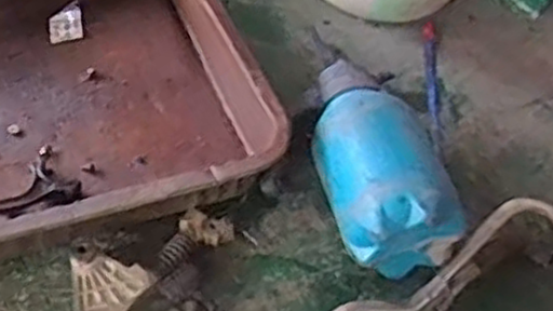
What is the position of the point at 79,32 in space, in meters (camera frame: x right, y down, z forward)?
(-0.283, -0.177, 1.131)

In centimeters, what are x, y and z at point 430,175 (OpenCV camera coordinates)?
(16.0, 2.0, 90.4)

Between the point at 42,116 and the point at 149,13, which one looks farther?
the point at 149,13

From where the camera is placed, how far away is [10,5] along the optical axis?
3.614 ft

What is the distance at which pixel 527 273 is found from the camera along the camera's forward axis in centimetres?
100.7

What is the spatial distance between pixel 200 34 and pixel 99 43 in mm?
151

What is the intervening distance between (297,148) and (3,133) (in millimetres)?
385

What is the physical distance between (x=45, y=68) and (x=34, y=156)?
16.9 centimetres

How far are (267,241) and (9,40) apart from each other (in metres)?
0.47

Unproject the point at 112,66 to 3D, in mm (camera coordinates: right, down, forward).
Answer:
(-226, -123, 1095)

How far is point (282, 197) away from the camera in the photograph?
1035mm

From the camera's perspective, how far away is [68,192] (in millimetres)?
955

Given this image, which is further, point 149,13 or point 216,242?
point 149,13

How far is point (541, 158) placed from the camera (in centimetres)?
111.5

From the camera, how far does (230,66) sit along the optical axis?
102.9 cm

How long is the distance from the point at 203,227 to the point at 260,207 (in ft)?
0.28

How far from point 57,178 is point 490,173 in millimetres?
555

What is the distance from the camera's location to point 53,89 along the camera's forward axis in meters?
1.06

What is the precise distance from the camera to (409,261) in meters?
0.94

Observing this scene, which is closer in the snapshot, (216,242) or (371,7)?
(216,242)

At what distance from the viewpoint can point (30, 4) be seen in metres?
1.11
